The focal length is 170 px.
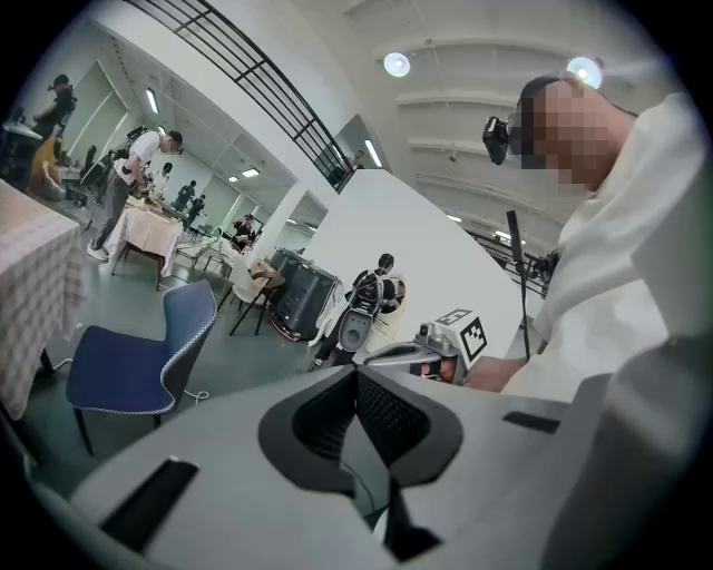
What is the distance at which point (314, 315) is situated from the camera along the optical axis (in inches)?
94.58

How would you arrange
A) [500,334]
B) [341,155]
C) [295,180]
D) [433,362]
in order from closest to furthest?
[433,362] → [500,334] → [295,180] → [341,155]

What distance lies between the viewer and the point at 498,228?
5.33 metres

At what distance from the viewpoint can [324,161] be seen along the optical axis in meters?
3.34

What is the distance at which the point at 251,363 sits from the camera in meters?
1.33

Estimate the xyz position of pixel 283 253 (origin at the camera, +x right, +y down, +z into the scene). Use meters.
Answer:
(-1.247, -0.531, 2.739)

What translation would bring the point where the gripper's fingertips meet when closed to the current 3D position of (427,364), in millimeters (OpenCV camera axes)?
(96, 64, 111)

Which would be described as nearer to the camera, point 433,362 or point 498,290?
point 433,362

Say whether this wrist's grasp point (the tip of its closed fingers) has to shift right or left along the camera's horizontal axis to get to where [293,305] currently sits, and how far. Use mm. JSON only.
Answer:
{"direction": "left", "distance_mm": 890}

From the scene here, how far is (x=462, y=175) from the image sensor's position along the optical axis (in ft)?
14.80

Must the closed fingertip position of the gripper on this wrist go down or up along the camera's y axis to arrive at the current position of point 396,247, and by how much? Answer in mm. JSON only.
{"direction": "up", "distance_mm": 670}

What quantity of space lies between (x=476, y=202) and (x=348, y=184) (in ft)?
16.09

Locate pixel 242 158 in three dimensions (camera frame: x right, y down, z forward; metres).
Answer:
(-2.824, -3.126, 3.127)

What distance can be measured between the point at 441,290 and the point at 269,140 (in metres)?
3.70

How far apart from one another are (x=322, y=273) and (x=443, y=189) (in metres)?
6.11

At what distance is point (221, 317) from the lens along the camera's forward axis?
65.09 inches

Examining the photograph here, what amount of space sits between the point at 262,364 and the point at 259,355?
0.13 meters

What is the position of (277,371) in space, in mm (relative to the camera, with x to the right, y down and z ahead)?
(-766, 859, 1458)

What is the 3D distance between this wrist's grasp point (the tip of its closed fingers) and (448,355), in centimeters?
16.1

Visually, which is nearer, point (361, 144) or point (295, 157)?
point (295, 157)

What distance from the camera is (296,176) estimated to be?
2.81m

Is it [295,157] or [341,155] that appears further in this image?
[341,155]

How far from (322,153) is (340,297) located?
3.16 meters

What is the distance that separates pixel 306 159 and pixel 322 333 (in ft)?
10.60

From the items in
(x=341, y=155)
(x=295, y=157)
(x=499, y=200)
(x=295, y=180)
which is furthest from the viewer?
(x=499, y=200)

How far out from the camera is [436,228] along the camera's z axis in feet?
8.43

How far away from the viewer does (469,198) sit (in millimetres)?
5183
